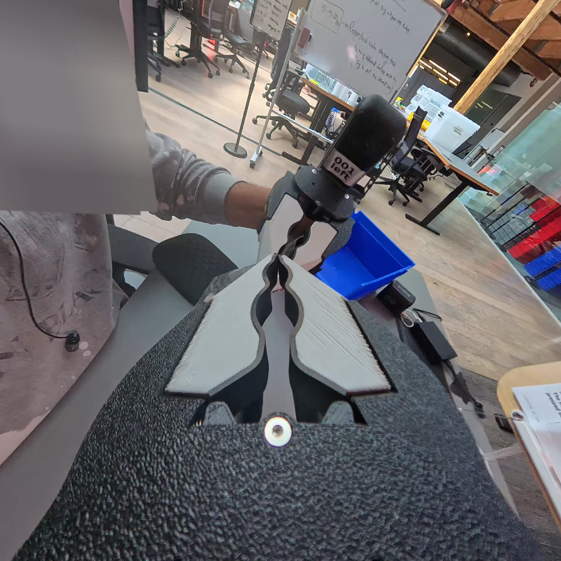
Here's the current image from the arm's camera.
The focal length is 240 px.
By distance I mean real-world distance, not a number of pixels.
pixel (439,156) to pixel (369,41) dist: 1.70 m
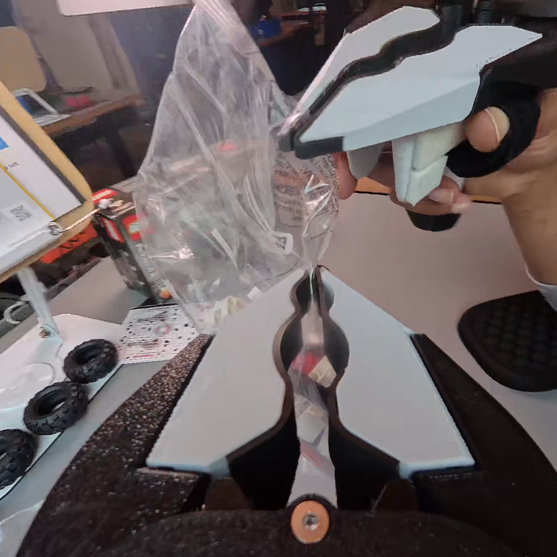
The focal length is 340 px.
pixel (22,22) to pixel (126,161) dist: 2.71 m
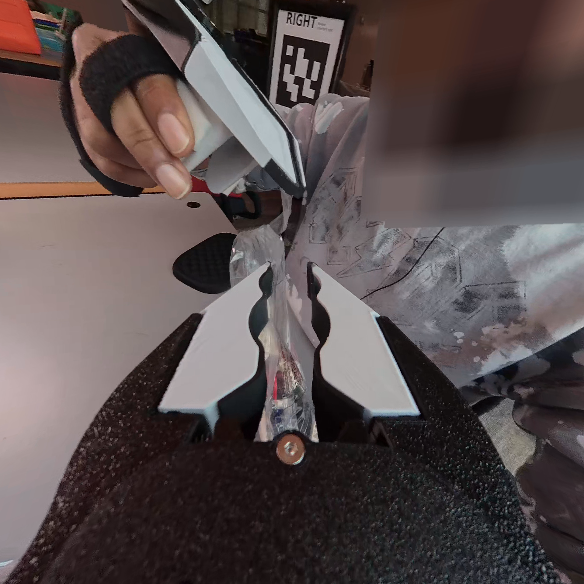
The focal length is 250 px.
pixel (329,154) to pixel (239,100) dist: 0.34 m
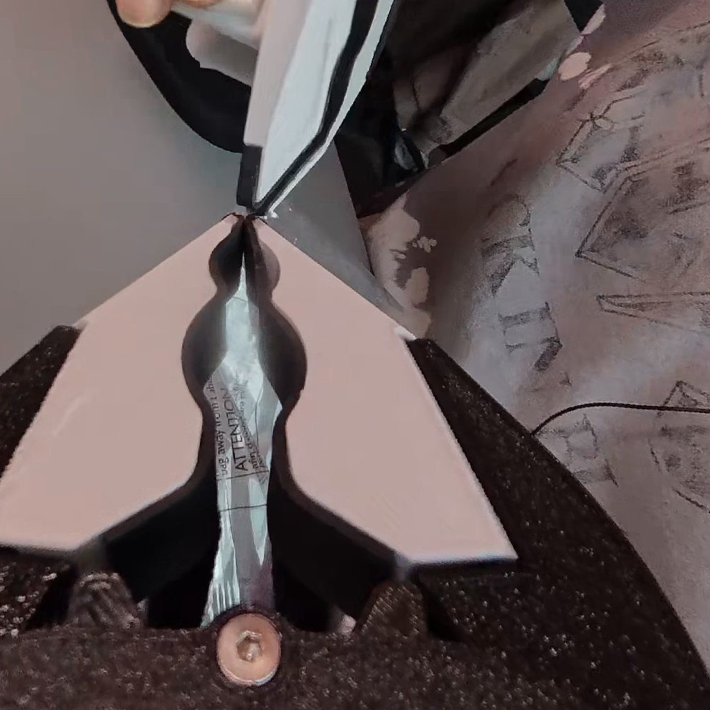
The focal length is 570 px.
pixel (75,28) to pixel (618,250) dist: 0.28 m
